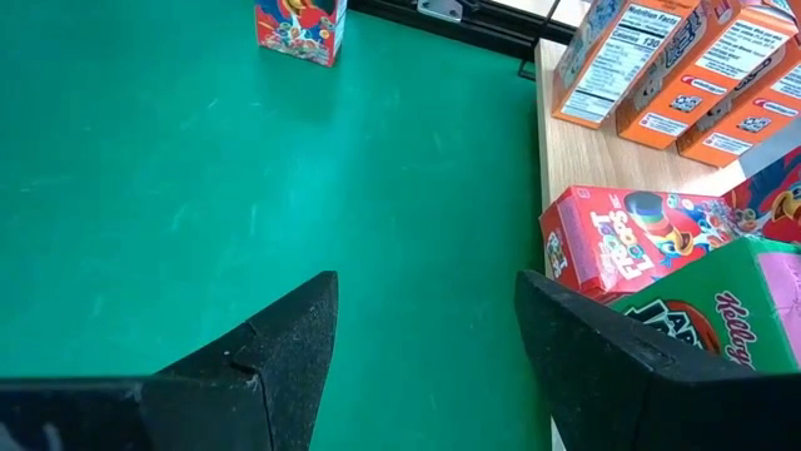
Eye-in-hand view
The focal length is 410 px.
For the jaws to reach the orange cereal box at pixel 760,107, they need to travel 26 cm to the right, 3 cm up and 22 cm forward.
